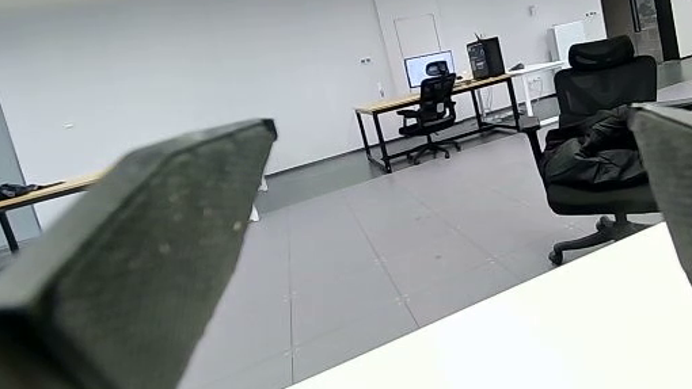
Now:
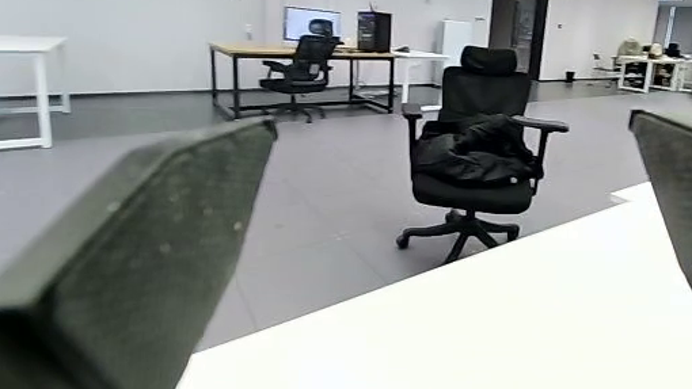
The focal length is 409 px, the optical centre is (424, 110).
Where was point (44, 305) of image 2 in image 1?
on the gripper
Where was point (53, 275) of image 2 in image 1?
on the gripper
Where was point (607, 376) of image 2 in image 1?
out of view
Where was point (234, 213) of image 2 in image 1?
on the gripper
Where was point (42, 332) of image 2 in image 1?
on the gripper
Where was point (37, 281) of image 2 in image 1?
on the gripper
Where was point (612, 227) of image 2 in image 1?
out of view
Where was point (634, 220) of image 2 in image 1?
out of view
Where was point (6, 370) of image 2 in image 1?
on the gripper
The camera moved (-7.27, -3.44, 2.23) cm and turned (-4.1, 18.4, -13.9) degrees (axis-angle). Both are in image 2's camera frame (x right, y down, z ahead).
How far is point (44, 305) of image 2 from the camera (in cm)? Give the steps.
In image 1: it moves with the camera, so can't triangulate
Depth ≈ 4.4 cm
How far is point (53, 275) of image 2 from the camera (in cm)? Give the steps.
In image 1: it moves with the camera, so can't triangulate
Depth ≈ 4.5 cm
